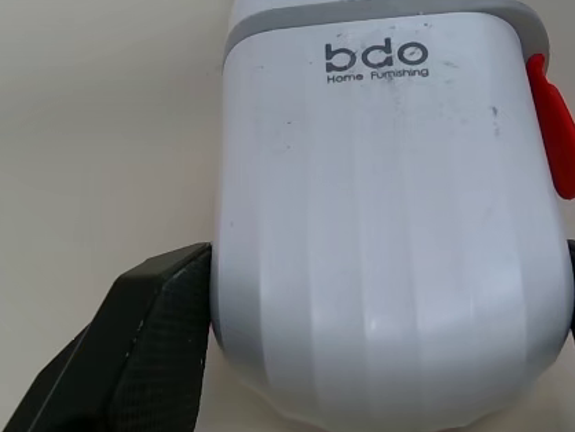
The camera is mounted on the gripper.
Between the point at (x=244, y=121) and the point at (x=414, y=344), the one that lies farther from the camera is the point at (x=244, y=121).
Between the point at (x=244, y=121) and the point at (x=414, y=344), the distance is 49 millimeters.
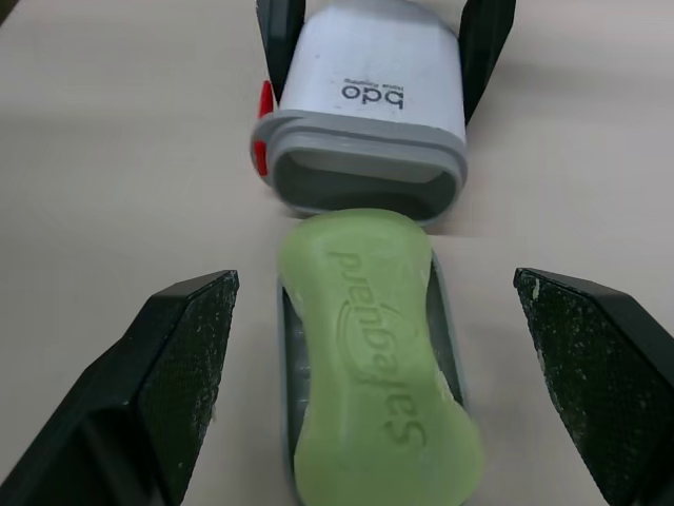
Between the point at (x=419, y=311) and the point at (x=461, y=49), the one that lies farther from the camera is the point at (x=461, y=49).
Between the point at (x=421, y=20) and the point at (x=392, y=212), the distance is 83 millimeters.
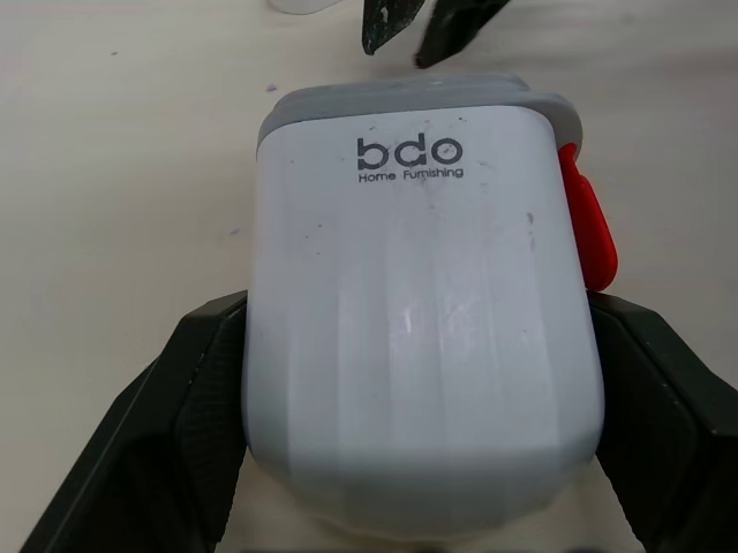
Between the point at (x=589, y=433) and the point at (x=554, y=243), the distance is 30 millimeters.
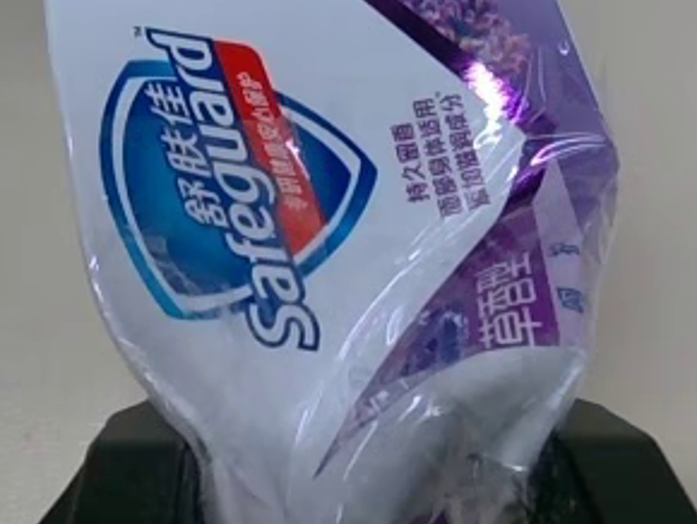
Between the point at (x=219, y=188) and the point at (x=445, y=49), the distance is 30 millimeters.
